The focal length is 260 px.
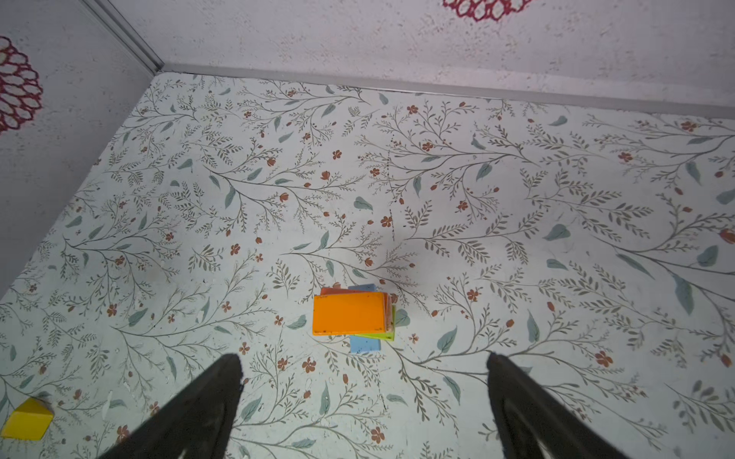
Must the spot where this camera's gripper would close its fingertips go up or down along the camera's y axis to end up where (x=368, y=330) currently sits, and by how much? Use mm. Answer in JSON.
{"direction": "down", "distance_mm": 27}

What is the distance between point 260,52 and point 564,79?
559mm

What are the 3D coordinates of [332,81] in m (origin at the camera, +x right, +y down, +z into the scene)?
(-0.062, -0.254, 0.492)

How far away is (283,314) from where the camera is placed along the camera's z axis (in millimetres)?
347

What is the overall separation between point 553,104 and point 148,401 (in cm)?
69.2

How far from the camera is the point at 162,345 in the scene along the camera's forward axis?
359 millimetres

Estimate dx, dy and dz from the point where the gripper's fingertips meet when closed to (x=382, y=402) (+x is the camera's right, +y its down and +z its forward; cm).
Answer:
(2.1, 14.0, 19.7)

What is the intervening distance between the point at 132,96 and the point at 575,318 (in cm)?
95.0

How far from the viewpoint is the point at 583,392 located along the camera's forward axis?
0.264m

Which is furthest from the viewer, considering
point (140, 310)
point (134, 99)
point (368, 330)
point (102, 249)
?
point (134, 99)

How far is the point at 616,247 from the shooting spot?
307 mm

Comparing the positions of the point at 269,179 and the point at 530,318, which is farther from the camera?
the point at 269,179

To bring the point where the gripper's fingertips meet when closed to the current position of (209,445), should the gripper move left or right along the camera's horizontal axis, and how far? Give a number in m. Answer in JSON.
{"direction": "left", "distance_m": 0.047}

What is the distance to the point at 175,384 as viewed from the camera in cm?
33.7

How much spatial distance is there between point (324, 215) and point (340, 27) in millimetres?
308

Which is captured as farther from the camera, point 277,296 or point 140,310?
point 140,310

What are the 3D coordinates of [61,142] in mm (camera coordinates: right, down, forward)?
(-622, -155, 525)

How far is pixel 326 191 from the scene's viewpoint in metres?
0.405

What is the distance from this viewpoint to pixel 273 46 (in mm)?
509

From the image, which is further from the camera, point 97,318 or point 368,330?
point 97,318

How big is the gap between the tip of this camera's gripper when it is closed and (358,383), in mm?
243

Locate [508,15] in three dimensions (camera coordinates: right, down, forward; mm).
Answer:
(200, -270, 356)

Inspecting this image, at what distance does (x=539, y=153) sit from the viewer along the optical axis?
366 mm

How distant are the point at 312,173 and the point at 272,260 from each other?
0.471 ft

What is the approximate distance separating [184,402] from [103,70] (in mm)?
810

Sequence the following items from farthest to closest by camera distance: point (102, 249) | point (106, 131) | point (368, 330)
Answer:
point (106, 131) > point (102, 249) > point (368, 330)

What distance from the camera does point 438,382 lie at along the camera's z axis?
0.289 metres
